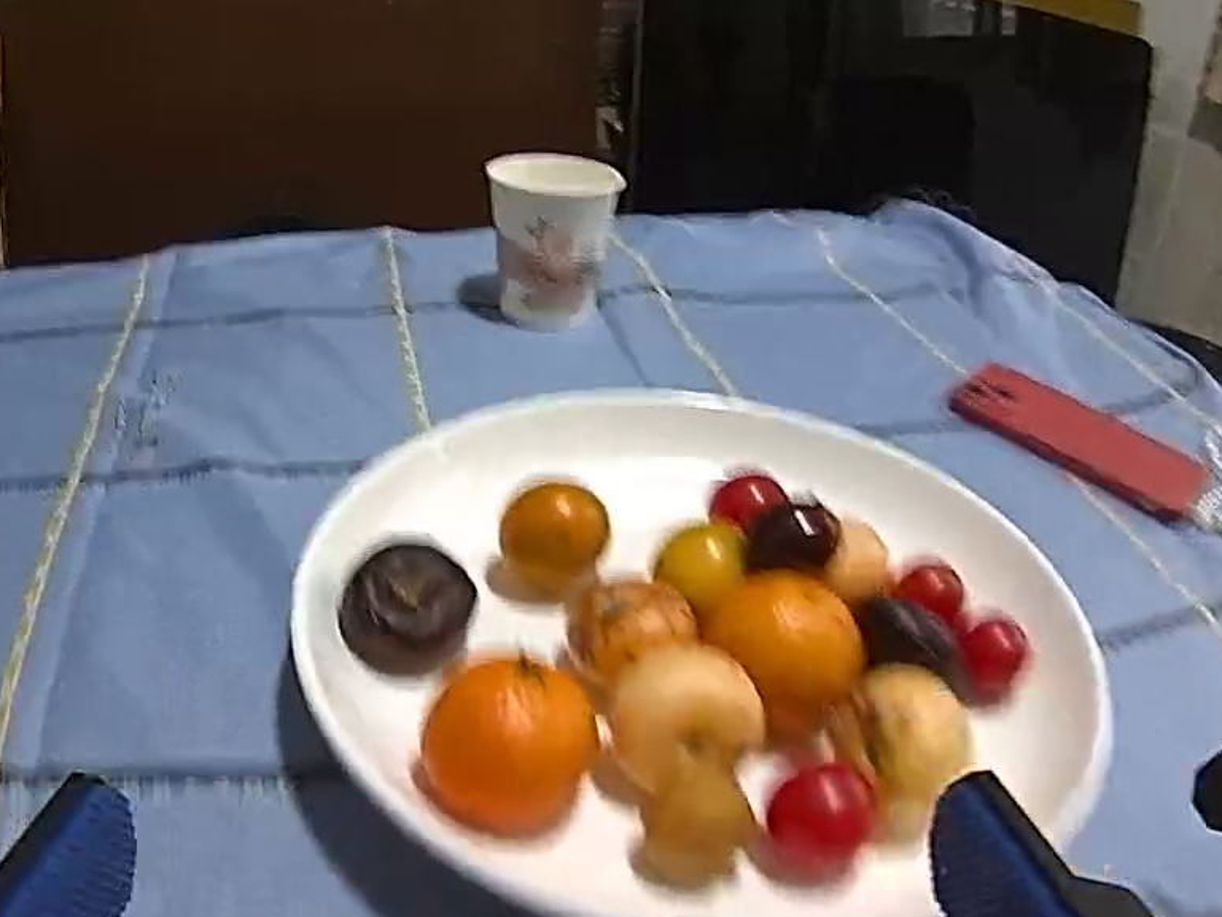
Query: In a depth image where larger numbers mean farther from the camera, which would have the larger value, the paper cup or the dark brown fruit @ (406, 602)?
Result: the paper cup
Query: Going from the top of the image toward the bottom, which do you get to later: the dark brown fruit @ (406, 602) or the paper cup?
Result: the dark brown fruit
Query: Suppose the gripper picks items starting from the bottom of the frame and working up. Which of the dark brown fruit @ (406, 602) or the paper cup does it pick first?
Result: the dark brown fruit
